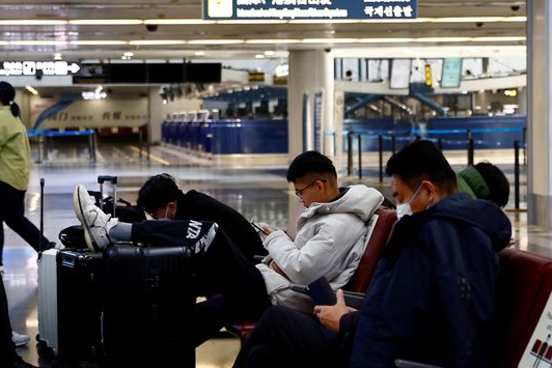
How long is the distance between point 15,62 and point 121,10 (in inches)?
502

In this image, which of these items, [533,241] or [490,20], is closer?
[533,241]

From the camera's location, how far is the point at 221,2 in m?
12.2

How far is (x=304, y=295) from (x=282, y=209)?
9691 mm

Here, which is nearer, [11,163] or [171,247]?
[171,247]

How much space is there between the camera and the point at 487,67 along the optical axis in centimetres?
4506

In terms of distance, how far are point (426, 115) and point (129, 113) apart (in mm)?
22932

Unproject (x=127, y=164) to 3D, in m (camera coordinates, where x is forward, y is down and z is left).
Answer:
(29.32, -0.59, 4.45)

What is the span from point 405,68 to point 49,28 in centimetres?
2595

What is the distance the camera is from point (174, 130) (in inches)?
1836

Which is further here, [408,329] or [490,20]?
[490,20]

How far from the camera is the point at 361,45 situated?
24769 millimetres

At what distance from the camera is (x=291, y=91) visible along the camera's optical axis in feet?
86.2

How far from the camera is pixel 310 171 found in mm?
4331

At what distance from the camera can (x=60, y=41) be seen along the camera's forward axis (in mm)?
23382

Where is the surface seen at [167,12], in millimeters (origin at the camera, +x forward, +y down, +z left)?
(17297, -3016, 1910)

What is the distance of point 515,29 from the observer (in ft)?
70.0

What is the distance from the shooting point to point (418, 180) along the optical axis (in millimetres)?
3237

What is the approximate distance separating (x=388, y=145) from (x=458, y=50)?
5.09 meters

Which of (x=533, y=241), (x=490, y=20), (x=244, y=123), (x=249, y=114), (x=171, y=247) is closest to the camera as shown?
(x=171, y=247)

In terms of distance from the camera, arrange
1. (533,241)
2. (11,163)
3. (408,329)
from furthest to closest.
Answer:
(533,241)
(11,163)
(408,329)

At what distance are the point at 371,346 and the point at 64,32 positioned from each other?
18.9m

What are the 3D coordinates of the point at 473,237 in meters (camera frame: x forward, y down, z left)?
(3.03, 0.16, -0.60)
